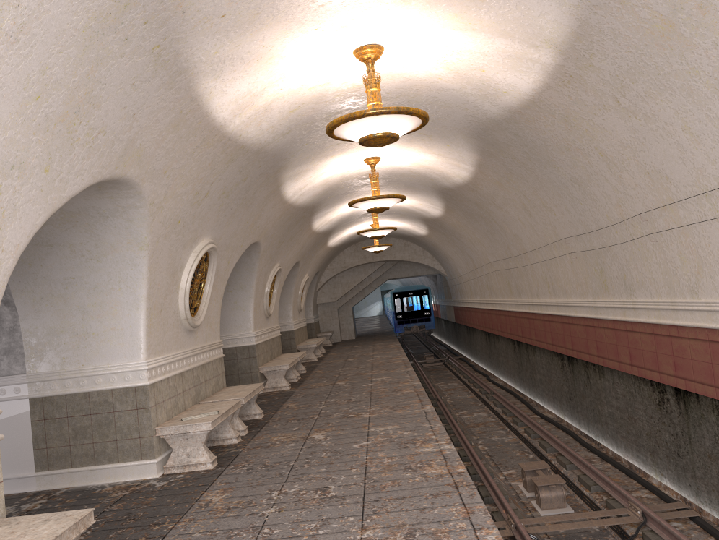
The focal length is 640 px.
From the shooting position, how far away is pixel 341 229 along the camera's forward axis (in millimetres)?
19266

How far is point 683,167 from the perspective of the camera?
18.2 feet

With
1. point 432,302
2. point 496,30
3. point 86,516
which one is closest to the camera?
point 86,516

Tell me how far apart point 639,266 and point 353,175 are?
6.11 metres

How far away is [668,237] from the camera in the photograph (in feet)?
21.0

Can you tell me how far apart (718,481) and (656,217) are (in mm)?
2694

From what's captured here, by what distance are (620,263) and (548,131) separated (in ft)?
6.21

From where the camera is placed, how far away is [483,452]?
10.7 metres

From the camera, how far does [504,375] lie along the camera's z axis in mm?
17136

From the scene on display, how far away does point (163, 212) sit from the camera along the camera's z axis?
21.6 feet

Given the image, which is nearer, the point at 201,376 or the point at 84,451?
the point at 84,451

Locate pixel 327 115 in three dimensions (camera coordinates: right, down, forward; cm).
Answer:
(-40, -193, 799)

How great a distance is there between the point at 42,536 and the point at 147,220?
3.37 m

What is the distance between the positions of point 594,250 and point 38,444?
7.10m

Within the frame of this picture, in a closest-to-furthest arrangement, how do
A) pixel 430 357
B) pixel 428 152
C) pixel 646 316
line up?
pixel 646 316 < pixel 428 152 < pixel 430 357

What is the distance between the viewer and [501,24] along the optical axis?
18.0ft

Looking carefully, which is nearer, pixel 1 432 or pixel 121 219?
pixel 121 219

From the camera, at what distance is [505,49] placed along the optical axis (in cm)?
592

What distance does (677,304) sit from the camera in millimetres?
6531

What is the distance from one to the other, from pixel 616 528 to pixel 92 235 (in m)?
6.20

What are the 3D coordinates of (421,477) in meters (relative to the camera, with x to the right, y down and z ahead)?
(0.54, 1.82, 5.63)

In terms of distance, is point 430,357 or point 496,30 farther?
point 430,357

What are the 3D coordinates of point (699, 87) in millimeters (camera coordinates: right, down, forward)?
(2490, -1331, 4675)
